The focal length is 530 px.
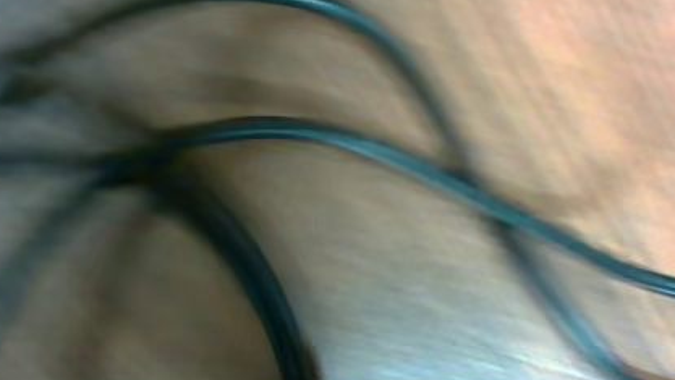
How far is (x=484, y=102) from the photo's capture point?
0.100 meters

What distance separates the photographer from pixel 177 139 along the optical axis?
8.9cm

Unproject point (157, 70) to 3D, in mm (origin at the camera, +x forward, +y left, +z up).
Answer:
(87, 30, 20)

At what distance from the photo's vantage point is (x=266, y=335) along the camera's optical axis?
0.095m

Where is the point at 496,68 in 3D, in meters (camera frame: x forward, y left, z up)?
(0.100, -0.029, 0.022)

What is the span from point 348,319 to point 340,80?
0.144 feet

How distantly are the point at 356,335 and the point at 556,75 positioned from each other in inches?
2.44

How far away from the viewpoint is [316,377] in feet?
0.322

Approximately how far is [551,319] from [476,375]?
1.9 cm

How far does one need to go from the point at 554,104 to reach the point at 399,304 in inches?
1.90

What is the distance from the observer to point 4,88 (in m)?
0.082

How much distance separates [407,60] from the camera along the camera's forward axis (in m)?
0.096

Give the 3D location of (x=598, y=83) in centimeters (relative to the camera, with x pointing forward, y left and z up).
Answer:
(10.5, -5.0, 2.0)

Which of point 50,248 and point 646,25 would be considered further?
point 646,25

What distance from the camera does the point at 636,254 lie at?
0.363ft

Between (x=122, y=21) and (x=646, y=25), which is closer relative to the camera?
(x=122, y=21)

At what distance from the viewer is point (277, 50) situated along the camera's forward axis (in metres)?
0.091

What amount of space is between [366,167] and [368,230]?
12mm

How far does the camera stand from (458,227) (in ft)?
0.333

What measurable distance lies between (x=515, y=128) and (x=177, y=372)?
78 millimetres
